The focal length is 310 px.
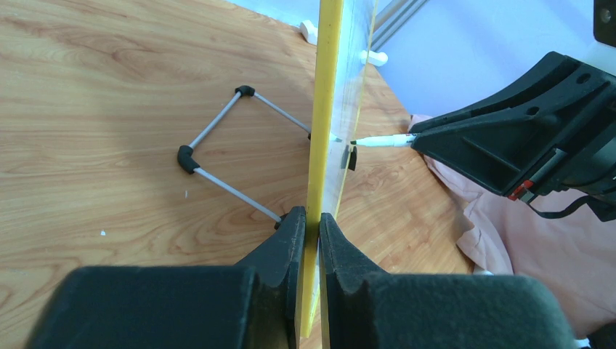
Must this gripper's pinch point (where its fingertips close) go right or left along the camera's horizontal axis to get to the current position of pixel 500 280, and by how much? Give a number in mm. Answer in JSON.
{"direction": "right", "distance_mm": 21}

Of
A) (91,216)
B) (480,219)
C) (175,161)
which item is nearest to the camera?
(91,216)

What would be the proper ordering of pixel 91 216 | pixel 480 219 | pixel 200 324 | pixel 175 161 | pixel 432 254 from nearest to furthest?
pixel 200 324 < pixel 91 216 < pixel 175 161 < pixel 432 254 < pixel 480 219

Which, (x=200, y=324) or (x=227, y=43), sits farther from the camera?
(x=227, y=43)

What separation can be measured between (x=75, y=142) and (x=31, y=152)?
0.03 meters

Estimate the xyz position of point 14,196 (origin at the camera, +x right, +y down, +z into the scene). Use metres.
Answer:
(-0.162, 0.010, 0.168)

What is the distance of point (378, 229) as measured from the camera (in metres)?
0.40

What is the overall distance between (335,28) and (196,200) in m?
0.19

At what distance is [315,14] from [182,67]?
40.0 cm

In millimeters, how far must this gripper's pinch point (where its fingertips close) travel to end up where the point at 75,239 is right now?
137

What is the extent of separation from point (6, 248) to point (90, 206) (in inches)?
1.68

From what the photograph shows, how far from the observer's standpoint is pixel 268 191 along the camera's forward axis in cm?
30.1

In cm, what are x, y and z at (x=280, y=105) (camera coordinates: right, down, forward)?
(-4.2, -9.2, 40.3)

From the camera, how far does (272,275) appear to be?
0.238 ft

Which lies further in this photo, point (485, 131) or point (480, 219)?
point (480, 219)

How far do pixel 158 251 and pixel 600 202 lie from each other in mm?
349

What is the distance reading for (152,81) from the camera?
0.915ft

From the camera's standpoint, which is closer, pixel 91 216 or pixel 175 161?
pixel 91 216

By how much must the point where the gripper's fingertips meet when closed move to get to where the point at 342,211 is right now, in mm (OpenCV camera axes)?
(34, 21, 216)

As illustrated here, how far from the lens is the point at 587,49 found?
0.65 meters

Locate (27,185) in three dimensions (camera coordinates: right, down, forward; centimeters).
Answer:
(-16.1, 0.4, 17.4)

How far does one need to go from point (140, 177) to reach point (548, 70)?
0.30 meters

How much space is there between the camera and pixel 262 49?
45.4cm

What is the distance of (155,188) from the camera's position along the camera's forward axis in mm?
225

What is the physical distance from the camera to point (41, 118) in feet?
0.65

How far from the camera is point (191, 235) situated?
8.81 inches

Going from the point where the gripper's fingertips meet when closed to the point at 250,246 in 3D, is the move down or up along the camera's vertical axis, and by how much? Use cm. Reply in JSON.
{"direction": "down", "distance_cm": 3.7}
